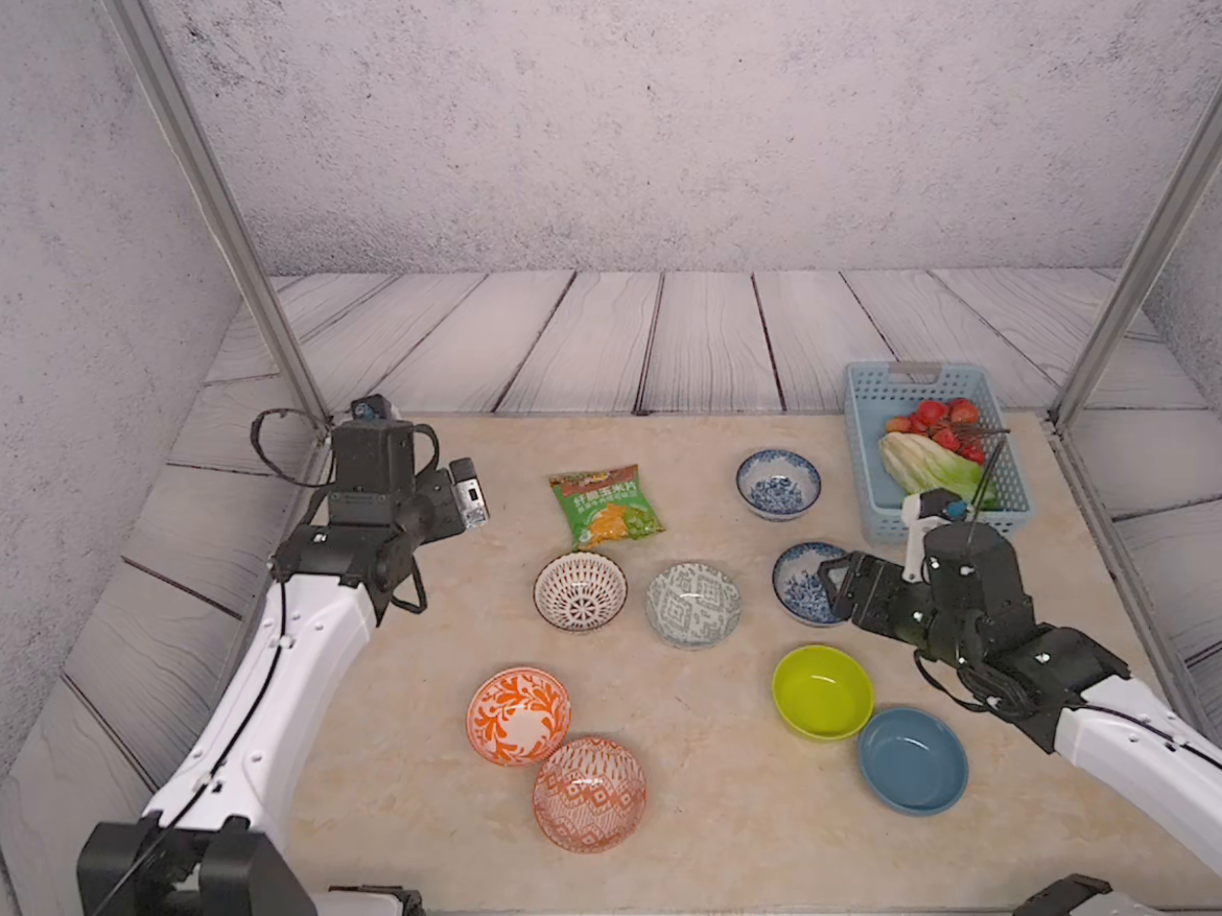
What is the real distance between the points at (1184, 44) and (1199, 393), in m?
0.398
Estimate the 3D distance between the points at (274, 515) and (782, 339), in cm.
79.0
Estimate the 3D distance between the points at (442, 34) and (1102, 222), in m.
0.847
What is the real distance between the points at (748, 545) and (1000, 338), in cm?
49.5
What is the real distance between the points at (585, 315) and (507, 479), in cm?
26.5
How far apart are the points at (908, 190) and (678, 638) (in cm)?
63.2
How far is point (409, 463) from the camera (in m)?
0.648
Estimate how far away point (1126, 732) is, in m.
0.515
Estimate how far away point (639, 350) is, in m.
1.184
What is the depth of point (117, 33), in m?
0.818
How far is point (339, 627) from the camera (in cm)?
52.3
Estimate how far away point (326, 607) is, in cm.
52.6
